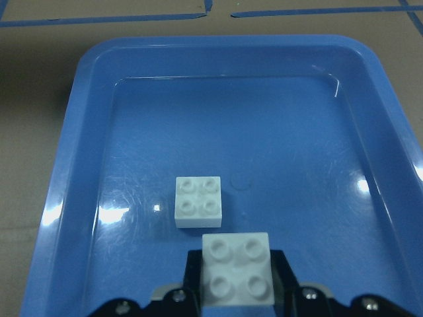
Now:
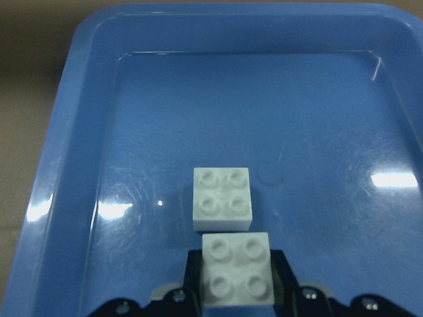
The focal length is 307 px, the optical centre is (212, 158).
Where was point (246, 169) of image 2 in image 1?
[218, 177]
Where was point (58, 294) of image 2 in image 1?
[68, 278]
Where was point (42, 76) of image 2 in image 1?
[50, 100]
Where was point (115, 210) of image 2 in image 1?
[112, 213]
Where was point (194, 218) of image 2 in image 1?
[175, 217]
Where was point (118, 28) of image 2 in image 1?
[115, 58]
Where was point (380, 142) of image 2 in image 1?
[333, 154]
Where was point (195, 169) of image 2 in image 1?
[177, 178]
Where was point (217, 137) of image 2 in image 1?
[198, 151]
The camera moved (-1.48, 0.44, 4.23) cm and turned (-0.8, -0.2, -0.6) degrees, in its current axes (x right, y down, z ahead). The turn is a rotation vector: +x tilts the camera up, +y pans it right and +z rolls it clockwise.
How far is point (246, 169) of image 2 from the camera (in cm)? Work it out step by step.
In image 1: (218, 177)
Lens distortion: small
Without the rotation = (218, 177) rotated by (0.8, 0.2, 0.6) degrees = (219, 173)
Parallax in x = 219 - 246 = -27 px
Pixels from centre = 219 - 212 = 7 px
Depth = (focal length × move right - pixels from centre × move ahead) / parallax = (307 × (-1.48) - 7 × 4.23) / (-27) = (-454.36 - 29.61) / (-27) = -483.97 / (-27) = 17.9 cm
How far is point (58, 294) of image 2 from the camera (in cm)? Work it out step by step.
In image 1: (68, 278)
Lens distortion: small
Without the rotation = (68, 278) rotated by (0.8, 0.2, 0.6) degrees = (69, 271)
Parallax in y = 271 - 294 = -23 px
Pixels from centre = 271 - 158 = 113 px
Depth = (focal length × move down - pixels from centre × move ahead) / parallax = (307 × 0.44 - 113 × 4.23) / (-23) = (135.08 - 477.99) / (-23) = -342.91 / (-23) = 14.9 cm
